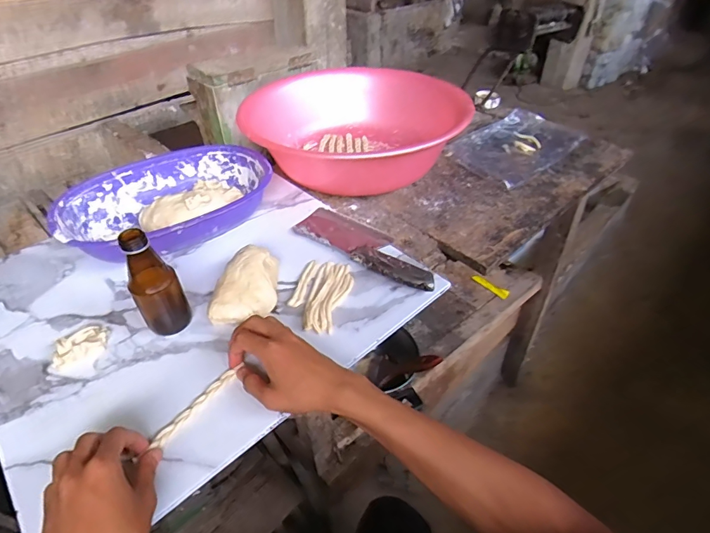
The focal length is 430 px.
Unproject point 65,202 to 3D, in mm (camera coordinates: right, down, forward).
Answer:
(-416, -92, 615)

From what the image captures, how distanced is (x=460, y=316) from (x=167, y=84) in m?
1.51

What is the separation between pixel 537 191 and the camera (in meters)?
0.76

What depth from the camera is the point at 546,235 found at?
103.7cm

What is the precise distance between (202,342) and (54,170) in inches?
54.07

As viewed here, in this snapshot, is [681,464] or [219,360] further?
[681,464]

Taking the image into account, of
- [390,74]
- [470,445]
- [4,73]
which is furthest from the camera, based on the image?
[4,73]

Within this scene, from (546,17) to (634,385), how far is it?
140.7 cm

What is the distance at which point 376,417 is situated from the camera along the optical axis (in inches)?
15.65

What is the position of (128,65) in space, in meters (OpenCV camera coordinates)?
(-0.858, -0.760, 1.618)

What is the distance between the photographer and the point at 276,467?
2.944 ft

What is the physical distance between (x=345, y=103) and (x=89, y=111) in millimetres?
1153

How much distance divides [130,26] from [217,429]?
1.70m

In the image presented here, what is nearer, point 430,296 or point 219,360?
point 219,360

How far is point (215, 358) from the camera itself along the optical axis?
19.08 inches

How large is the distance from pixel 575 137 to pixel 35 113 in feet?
5.44

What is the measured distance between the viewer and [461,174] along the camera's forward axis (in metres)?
0.81

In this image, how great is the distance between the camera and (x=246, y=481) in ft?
2.89

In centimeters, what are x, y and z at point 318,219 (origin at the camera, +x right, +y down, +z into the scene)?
(-5.8, -7.5, 67.8)

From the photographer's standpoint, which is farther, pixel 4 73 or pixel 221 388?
pixel 4 73

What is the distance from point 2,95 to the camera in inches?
53.69

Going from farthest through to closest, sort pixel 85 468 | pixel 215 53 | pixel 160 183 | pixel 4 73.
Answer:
pixel 215 53
pixel 4 73
pixel 160 183
pixel 85 468

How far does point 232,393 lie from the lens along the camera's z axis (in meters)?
0.45
